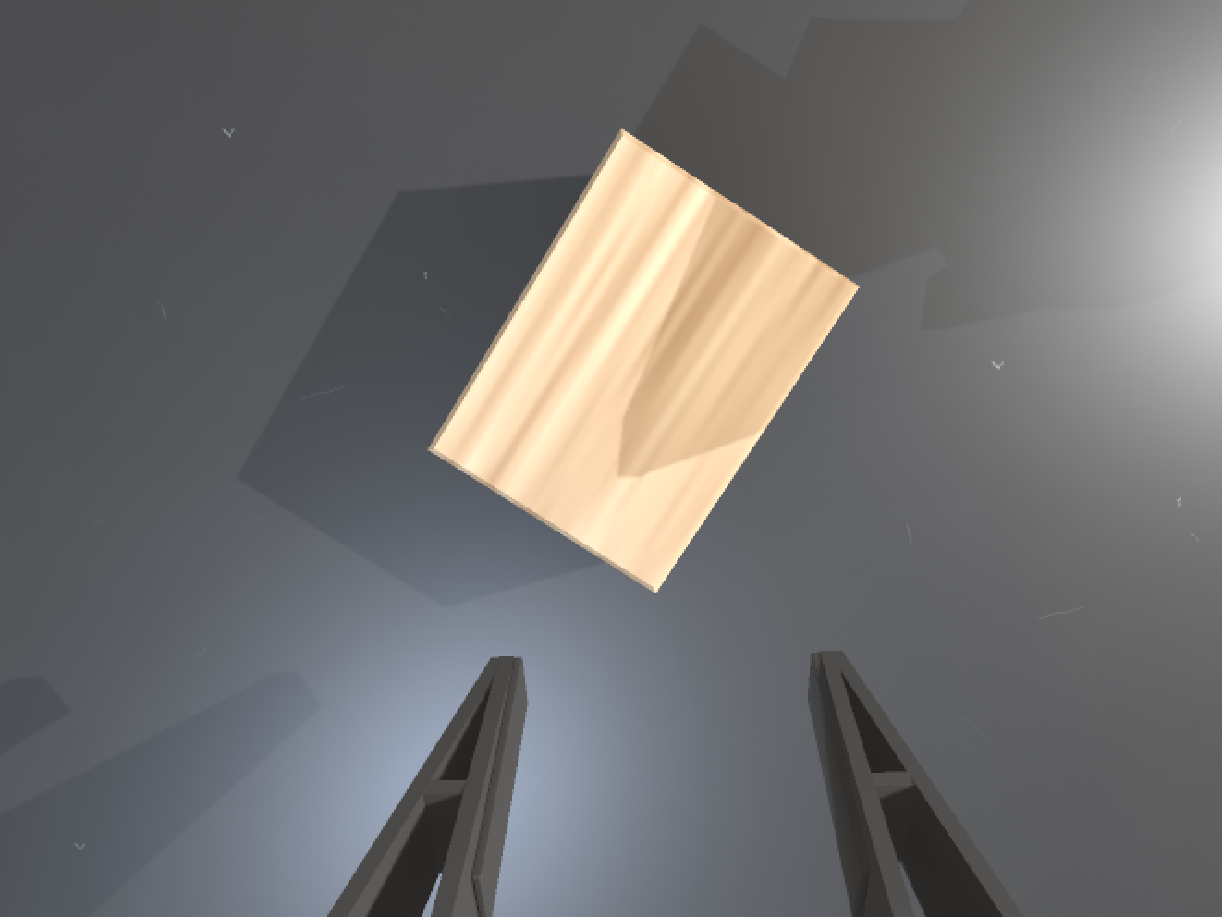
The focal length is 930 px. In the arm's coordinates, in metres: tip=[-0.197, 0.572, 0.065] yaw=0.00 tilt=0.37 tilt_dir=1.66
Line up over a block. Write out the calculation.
Block: pixel (642, 363)
Where the gripper would land: (677, 547)
Offset right in the image ≈ -0.005 m
Offset up in the image ≈ 0.049 m
Image right, in the arm's axes = (cos(yaw), sin(yaw)) = (cos(0.00), sin(0.00)) = (1.000, 0.000)
Image up, in the arm's axes = (-sin(yaw), cos(yaw)) = (0.000, 1.000)
Move = offset right * image right + offset up * image up = -0.005 * (1.000, 0.000) + 0.049 * (0.000, 1.000) = (-0.005, 0.049) m
Target = tip + move = (-0.197, 0.572) + (-0.005, 0.049) = (-0.202, 0.621) m
Distance to move = sqrt((-0.005)^2 + 0.049^2) = 0.049 m
Already lined up (within 0.02 m)? 0.049 >= 0.02, so no
